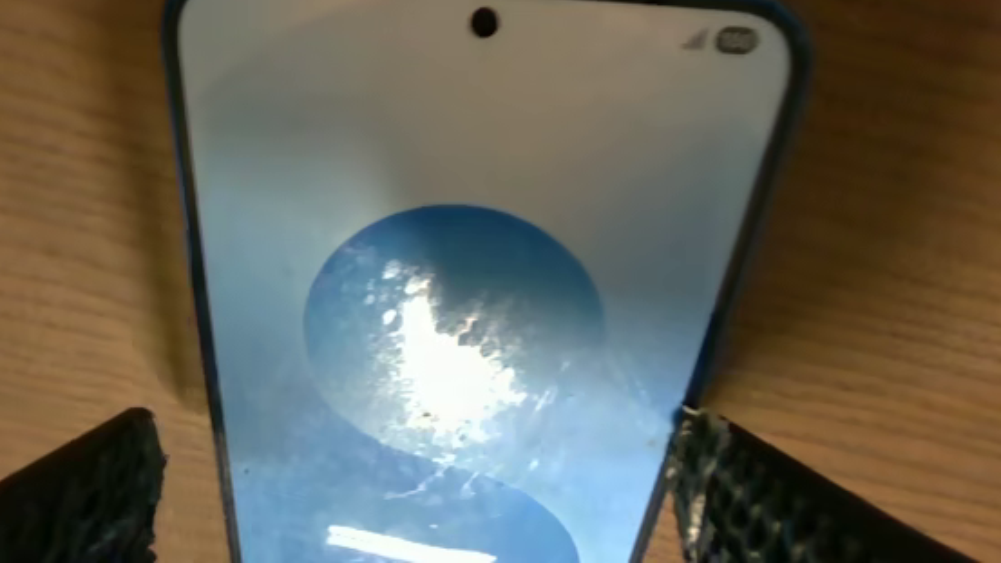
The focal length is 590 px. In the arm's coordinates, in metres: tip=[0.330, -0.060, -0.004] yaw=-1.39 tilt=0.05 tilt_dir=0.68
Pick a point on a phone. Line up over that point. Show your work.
Phone: at (480, 143)
Where the gripper would land: (420, 437)
Gap right in the image ≈ 0.007 m
Gap up in the image ≈ 0.050 m
Image right, in the arm's axes = (cos(yaw), sin(yaw)) = (cos(-1.39), sin(-1.39)) = (0.180, -0.984)
Image up, in the arm's axes = (-sin(yaw), cos(yaw)) = (0.984, 0.180)
Move = gap right · image right + gap up · image up = 0.007 · (0.180, -0.984) + 0.050 · (0.984, 0.180) = (0.050, 0.002) m
Target = tip + move = (0.330, -0.060) + (0.050, 0.002) = (0.380, -0.058) m
Distance to move = √(0.050² + 0.002²) = 0.050 m
Lined up before moving (within 0.02 m)? 0.050 ≥ 0.02, so no
